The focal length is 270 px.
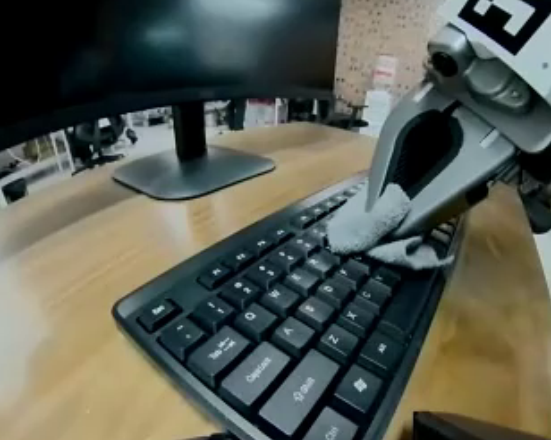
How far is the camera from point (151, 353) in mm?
107

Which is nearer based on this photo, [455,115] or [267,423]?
[267,423]

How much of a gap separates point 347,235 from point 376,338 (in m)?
0.074

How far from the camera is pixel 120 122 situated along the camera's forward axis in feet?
10.059

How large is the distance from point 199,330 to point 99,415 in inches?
2.59

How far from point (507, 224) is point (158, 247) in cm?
41.6

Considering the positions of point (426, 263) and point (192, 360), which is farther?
point (426, 263)

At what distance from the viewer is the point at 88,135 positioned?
8.357 feet

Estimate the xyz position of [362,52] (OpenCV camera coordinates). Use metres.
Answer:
(1.086, -2.333, 3.473)

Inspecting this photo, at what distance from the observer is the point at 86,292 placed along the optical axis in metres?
0.171

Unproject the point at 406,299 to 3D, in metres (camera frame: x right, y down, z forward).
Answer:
(0.077, 0.044, 0.141)

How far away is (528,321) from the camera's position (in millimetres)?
144

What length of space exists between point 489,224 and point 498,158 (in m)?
0.222

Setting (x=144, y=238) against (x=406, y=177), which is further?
(x=144, y=238)

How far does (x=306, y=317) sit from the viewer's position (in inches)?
4.97

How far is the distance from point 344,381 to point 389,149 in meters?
0.162

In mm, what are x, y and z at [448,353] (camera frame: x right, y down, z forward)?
(102, 75, 125)

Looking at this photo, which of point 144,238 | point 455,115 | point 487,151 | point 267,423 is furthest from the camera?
point 144,238

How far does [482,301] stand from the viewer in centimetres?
16.5

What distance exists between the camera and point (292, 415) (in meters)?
0.082

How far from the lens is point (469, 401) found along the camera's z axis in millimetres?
96

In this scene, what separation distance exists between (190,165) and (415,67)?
154.49 inches

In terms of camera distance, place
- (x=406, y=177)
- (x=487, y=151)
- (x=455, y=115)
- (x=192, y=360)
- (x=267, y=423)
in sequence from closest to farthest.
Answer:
(x=267, y=423) < (x=192, y=360) < (x=487, y=151) < (x=455, y=115) < (x=406, y=177)
